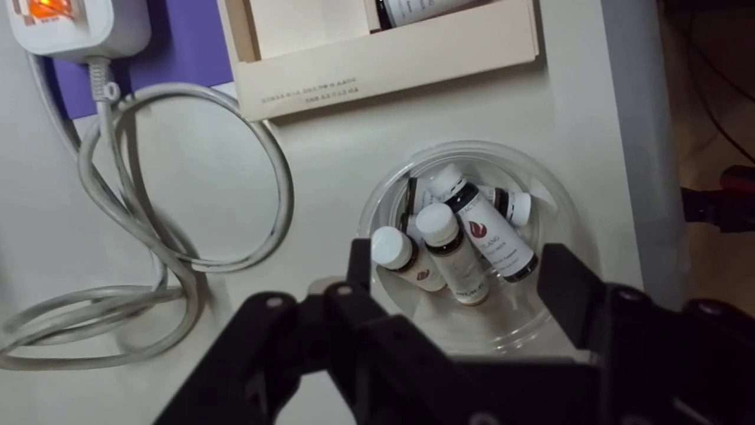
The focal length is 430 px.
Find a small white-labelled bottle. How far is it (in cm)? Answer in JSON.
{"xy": [397, 251], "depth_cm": 23.6}
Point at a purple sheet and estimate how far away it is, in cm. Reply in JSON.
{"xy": [184, 55], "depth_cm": 30.7}
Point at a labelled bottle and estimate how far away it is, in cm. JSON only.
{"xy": [512, 202], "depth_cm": 27.2}
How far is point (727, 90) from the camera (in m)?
0.872
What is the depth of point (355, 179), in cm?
30.5
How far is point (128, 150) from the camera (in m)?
0.328
